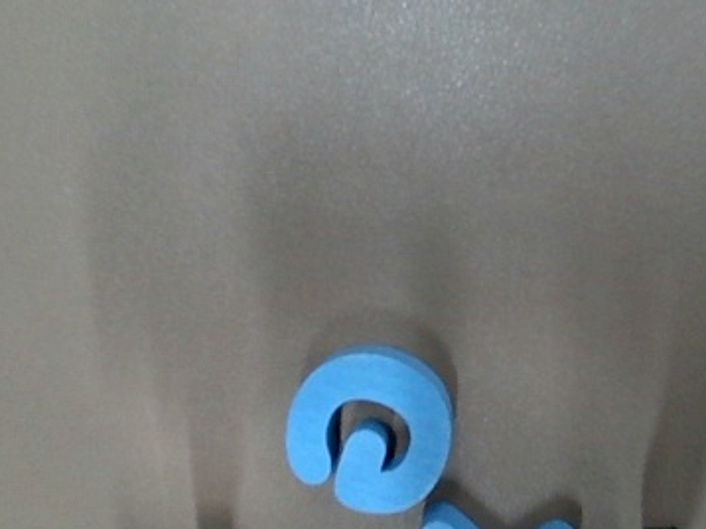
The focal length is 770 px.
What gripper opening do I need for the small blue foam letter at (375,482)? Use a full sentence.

Width-wise, the small blue foam letter at (375,482) comes in at 1.2 inches.

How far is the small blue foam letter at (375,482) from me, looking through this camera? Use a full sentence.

The distance between the camera and the small blue foam letter at (375,482) comes out to 5.8 inches.

